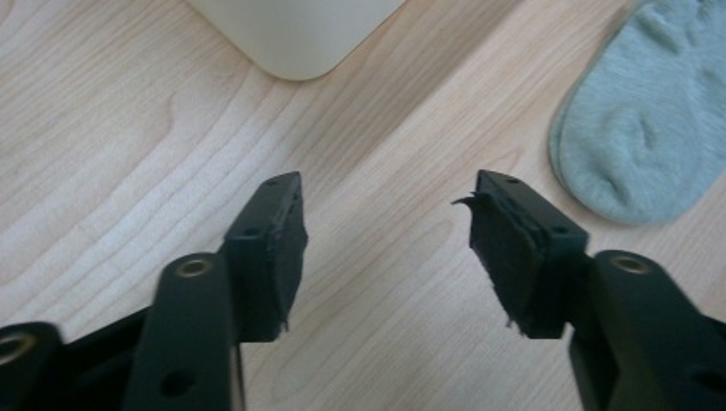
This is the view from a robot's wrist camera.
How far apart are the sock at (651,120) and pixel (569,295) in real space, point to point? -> Roughly 13.6 cm in a straight line.
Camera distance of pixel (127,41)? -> Somewhere near 17.5 cm.
